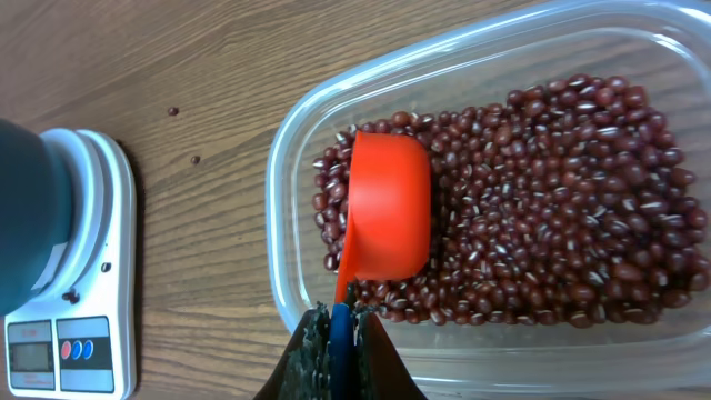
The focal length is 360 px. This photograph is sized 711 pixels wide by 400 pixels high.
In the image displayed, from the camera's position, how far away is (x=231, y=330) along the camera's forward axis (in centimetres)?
23.9

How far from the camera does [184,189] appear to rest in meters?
0.279

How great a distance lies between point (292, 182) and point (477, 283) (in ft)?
0.285

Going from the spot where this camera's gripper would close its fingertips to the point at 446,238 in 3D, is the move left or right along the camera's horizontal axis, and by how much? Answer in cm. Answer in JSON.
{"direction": "right", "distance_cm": 4.1}

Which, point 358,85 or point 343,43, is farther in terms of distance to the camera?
point 343,43

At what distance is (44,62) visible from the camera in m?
0.414

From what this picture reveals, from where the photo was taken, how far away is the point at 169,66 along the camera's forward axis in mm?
312

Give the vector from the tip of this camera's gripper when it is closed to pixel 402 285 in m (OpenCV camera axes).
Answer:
(0.022, 0.004, 0.066)

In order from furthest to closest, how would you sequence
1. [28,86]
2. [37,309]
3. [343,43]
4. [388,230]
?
[28,86]
[37,309]
[343,43]
[388,230]

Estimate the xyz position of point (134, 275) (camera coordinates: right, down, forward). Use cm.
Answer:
(-17.5, 6.2, 28.8)

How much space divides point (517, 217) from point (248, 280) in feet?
0.563

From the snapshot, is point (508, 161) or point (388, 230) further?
point (508, 161)

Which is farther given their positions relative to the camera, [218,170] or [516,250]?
[218,170]

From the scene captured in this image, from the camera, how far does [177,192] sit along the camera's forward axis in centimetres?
28.2

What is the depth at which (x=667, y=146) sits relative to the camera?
0.120 m

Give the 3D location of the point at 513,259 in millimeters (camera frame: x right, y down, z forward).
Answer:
(64, 24, 143)

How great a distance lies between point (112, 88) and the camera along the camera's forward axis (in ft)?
1.132

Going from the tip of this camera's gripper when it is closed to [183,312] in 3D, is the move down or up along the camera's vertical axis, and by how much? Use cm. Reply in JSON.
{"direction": "down", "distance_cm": 4.8}

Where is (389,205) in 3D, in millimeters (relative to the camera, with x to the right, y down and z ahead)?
(13, 2, 129)

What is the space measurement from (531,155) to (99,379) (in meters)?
0.323

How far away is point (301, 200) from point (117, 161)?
215 mm

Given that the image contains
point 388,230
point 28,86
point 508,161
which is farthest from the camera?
point 28,86

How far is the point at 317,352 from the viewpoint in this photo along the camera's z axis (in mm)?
70

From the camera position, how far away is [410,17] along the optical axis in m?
0.218

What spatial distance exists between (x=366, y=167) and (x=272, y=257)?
0.052m

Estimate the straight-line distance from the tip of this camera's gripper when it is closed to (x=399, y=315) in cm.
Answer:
6.7

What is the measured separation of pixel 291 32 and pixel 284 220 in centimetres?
16.8
